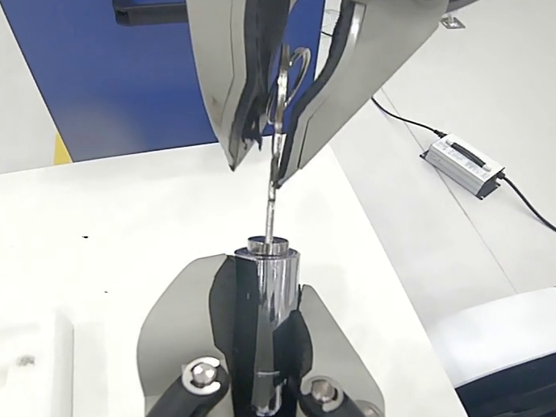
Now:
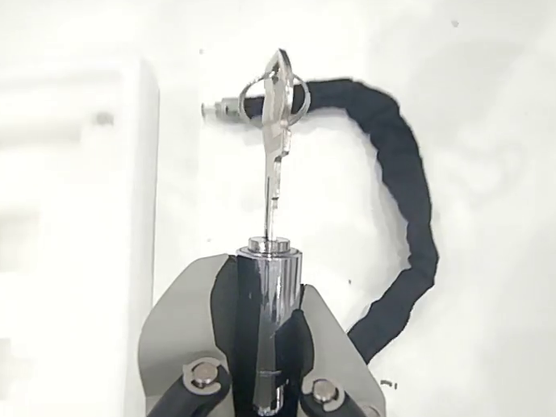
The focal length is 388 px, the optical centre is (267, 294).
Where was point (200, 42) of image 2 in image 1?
[105, 284]
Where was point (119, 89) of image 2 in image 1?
[39, 336]
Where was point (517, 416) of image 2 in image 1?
out of view
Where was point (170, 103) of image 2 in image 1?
[82, 335]
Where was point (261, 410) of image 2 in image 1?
moved
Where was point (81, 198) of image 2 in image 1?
out of view
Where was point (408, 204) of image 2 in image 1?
hidden
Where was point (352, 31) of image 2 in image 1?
hidden
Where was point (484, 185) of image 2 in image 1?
hidden
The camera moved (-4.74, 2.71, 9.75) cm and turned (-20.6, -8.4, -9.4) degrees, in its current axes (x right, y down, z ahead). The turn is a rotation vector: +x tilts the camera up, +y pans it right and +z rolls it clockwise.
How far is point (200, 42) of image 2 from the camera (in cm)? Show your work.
In image 1: (105, 284)
Lens distortion: too large to triangulate
Estimated depth ≈ 33.6 cm
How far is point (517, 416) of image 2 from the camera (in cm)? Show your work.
In image 1: out of view, so can't triangulate
Estimated depth ≈ 26.5 cm
